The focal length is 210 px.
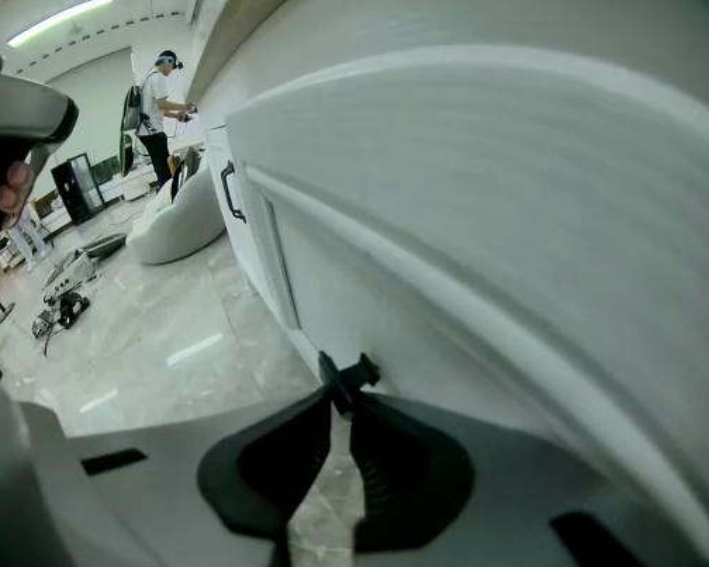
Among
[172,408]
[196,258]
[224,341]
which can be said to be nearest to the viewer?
[172,408]

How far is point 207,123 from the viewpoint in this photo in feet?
1.192

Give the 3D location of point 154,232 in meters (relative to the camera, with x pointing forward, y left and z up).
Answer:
(0.890, 1.100, 0.289)

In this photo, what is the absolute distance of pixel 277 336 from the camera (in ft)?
2.420

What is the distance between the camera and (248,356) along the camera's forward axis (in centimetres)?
66.7

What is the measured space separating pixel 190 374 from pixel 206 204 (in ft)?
3.240

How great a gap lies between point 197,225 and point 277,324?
0.873m

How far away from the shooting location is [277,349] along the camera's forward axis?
0.698m

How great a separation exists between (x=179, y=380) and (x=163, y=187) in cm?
162.2

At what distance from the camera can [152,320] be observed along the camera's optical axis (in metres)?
0.740

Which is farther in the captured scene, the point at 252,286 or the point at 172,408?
the point at 252,286

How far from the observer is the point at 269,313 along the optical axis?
81.8 cm

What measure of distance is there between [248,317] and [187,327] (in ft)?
0.896

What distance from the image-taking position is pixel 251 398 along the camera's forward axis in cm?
56.1

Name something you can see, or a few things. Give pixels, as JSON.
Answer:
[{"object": "small black drawer handle", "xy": [352, 372]}]

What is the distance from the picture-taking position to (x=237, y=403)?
0.545m

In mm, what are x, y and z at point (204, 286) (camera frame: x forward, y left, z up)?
(922, 742, -10)
